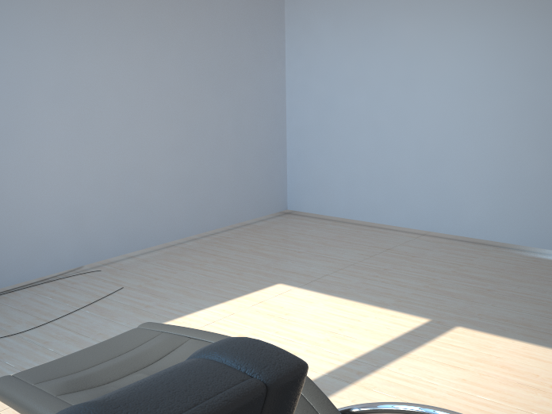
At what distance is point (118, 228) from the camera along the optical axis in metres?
5.77

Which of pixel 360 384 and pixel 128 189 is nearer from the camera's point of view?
pixel 360 384

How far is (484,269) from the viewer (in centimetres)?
543

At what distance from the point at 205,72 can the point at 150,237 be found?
5.12ft

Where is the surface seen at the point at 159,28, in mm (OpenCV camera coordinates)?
(-982, -1494, 5834)

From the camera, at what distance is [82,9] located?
524 centimetres

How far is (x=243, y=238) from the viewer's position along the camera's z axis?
6483 mm

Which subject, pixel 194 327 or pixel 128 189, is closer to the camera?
pixel 194 327

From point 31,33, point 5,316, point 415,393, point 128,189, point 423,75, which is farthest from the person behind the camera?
point 423,75

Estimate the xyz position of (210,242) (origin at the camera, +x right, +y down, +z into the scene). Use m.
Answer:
(-0.59, 0.32, 6.36)

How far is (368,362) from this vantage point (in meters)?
3.81

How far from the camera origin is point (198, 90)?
6277 mm

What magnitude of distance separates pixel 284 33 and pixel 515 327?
4018 millimetres

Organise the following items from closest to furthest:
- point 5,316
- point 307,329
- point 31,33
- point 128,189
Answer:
1. point 307,329
2. point 5,316
3. point 31,33
4. point 128,189

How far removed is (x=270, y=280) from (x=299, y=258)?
631mm

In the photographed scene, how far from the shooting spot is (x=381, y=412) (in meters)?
2.04

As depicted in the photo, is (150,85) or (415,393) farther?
(150,85)

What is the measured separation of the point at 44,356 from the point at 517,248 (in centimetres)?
391

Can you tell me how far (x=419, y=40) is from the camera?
6190mm

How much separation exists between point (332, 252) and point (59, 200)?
7.38ft

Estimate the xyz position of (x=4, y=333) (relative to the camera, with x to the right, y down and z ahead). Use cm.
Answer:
(-164, 76, 430)

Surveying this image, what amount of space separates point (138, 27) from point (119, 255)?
1.88 meters

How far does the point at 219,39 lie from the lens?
6398 millimetres
